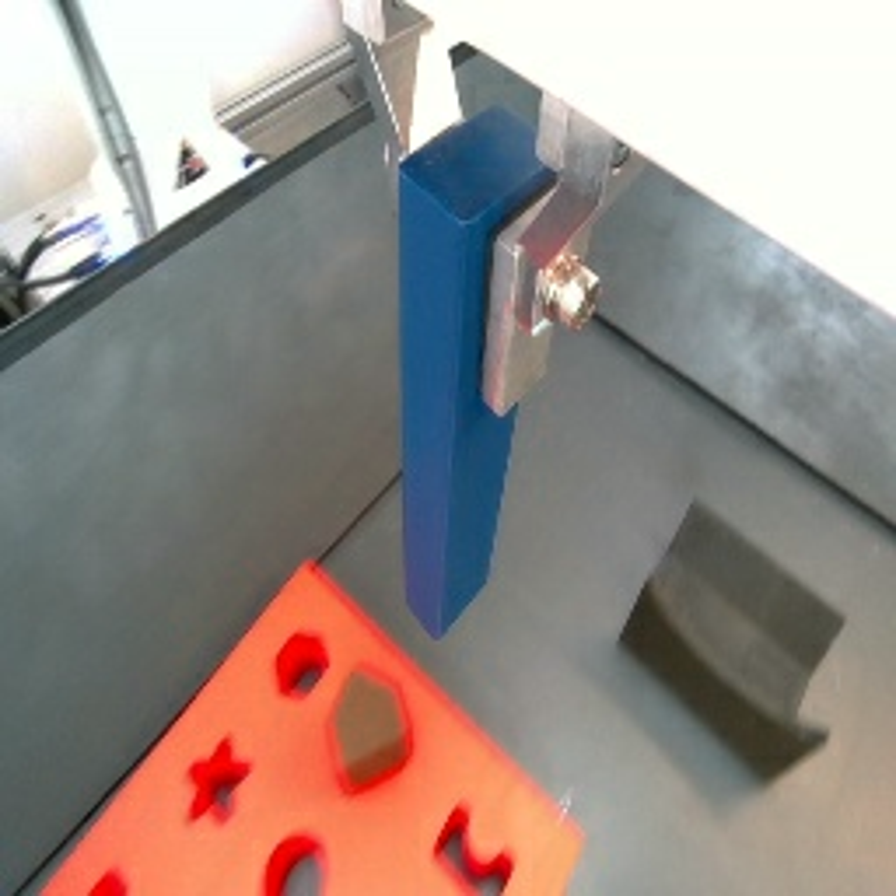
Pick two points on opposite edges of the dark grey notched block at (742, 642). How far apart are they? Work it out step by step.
Physical size: about 11.1 cm
Edge pixels: (692, 706), (793, 580)
Size in the image = sqrt((793 - 692)^2 + (706 - 580)^2) = 161 px
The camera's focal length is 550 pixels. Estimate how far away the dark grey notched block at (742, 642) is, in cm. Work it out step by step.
Depth = focal length * physical size / size in the image = 550 * 11.1 / 161 = 37.9 cm
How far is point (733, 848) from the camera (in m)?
0.358
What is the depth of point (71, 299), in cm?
36.5
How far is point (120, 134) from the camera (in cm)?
47.4
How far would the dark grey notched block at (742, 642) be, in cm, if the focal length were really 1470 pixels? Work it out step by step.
Depth = focal length * physical size / size in the image = 1470 * 11.1 / 161 = 101.3 cm
